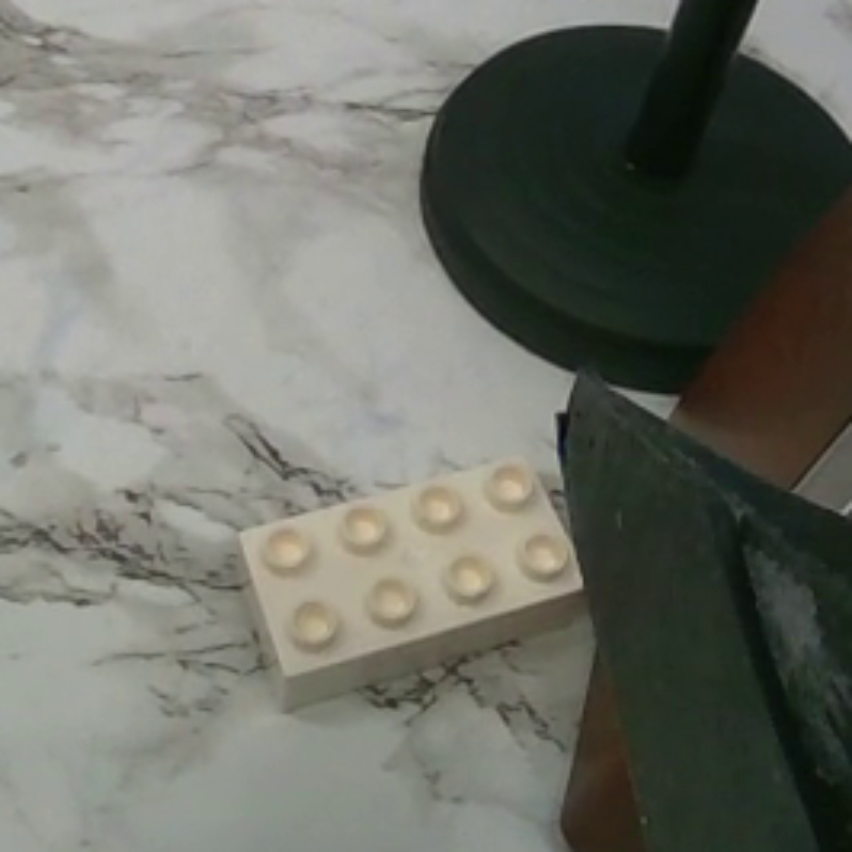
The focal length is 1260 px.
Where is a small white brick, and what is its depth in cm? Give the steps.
Position in the image: (382, 587)
Edge pixels: (387, 495), (437, 661)
Size in pixels = sqrt((437 - 387)^2 + (661 - 495)^2) = 173 px
Physical size ≈ 3.3 cm
Depth = focal length * physical size / size in pixels = 1260 * 3.3 / 173 = 24.0 cm
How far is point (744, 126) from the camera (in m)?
0.325
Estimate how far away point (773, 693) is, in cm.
9.0
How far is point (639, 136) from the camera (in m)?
0.310
